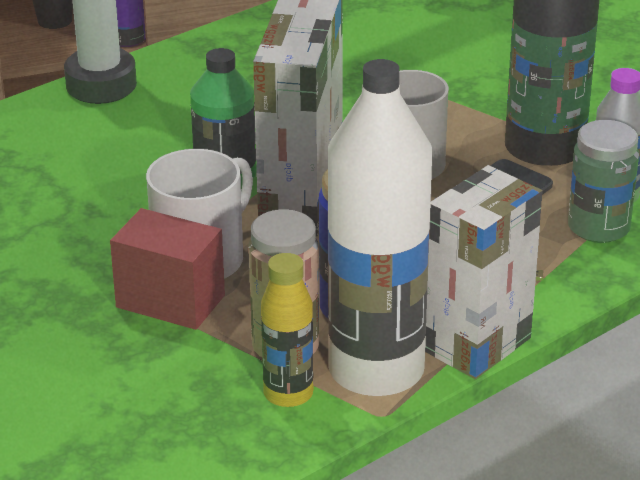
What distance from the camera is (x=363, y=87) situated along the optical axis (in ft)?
4.825

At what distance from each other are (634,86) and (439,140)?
0.215 meters

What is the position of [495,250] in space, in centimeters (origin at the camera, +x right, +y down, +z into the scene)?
(15.2, 0.9, 155.8)

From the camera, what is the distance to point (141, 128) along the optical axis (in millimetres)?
1986

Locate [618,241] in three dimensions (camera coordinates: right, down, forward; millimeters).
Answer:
(300, 2, 1803)

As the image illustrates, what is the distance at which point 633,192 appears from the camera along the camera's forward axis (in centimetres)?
177.9

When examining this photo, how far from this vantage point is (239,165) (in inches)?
69.79

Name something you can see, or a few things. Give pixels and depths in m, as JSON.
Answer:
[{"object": "bottle", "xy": [378, 240], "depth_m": 1.510}]

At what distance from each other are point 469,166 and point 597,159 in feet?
0.678

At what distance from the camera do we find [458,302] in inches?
62.75

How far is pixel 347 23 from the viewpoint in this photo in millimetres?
2184

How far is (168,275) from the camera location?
1664mm

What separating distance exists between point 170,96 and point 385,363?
1.899ft

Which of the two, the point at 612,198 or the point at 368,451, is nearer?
the point at 368,451

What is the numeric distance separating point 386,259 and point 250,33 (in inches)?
27.96

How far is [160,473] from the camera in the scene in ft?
5.005

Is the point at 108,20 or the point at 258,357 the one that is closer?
the point at 258,357
